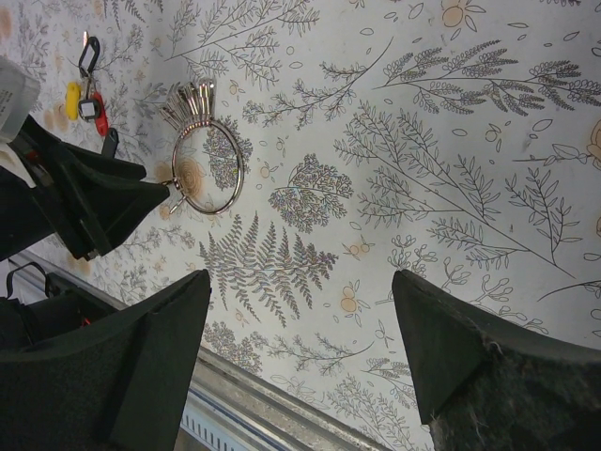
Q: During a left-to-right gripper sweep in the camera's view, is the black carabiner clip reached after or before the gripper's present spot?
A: before
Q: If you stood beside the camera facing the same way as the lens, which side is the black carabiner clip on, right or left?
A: left
